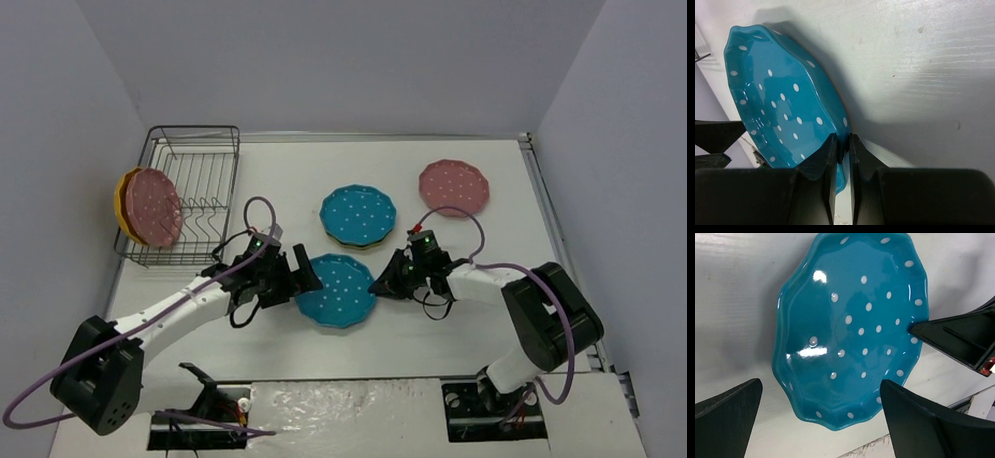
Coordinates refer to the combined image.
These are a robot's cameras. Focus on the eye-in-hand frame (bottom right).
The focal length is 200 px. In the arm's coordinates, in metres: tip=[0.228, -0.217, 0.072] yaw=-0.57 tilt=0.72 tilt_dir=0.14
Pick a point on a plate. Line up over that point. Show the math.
Plate: at (856, 325)
Going straight down, the gripper lands at: (794, 360)
Error right in the picture ≈ 0.070 m
Error up in the picture ≈ 0.022 m
Picture right, in the arm's axes = (cos(yaw), sin(yaw)) = (cos(-0.57), sin(-0.57)) = (0.842, -0.540)
Picture up, in the arm's axes = (-sin(yaw), cos(yaw)) = (0.540, 0.842)
Move = error right × picture right + error up × picture up = 0.070 × (0.842, -0.540) + 0.022 × (0.540, 0.842) = (0.071, -0.019) m
Target = tip + move = (0.228, -0.217) + (0.071, -0.019) = (0.299, -0.236) m
Length of the move = √(0.071² + (-0.019)²) = 0.073 m
Lined up before moving (within 0.02 m)? 0.073 ≥ 0.02, so no
